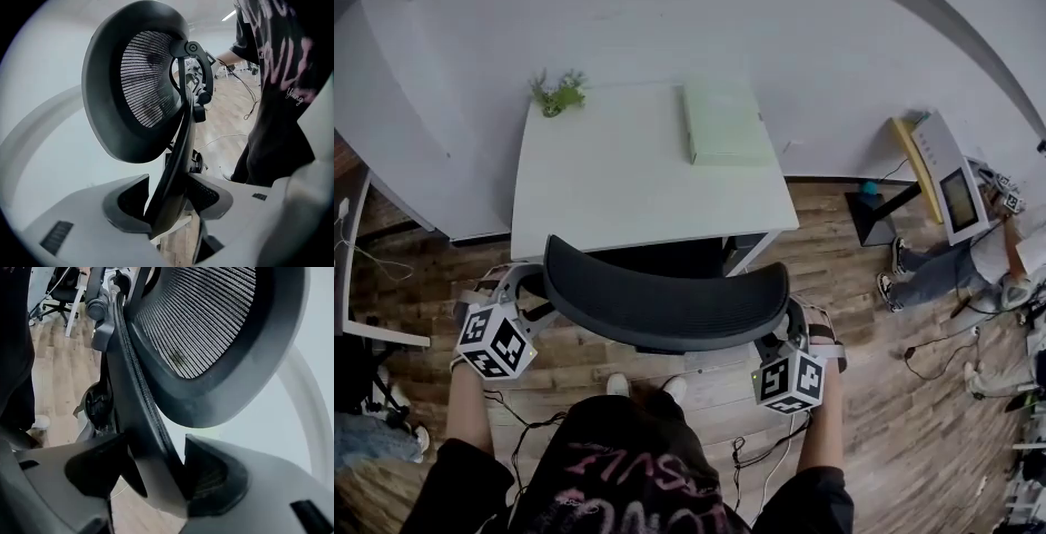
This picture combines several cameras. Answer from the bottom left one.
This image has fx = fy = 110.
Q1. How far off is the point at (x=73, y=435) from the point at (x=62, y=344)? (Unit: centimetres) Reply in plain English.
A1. The distance is about 110.4 centimeters.

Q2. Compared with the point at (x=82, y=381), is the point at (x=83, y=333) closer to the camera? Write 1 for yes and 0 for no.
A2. 0

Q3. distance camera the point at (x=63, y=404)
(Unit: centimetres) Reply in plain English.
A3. Somewhere near 75.4 centimeters.

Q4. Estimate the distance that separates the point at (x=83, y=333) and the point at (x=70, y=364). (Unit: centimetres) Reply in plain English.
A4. Looks like 69.4 centimeters.

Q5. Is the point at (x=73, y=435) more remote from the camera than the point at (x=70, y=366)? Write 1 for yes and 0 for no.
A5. 0

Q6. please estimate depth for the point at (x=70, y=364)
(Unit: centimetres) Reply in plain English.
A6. About 91.1 centimeters from the camera.

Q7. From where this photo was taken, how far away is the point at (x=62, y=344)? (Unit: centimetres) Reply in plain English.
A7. It's about 89.6 centimeters away.

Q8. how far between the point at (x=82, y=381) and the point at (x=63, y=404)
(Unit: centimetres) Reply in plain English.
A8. 32.0 centimeters

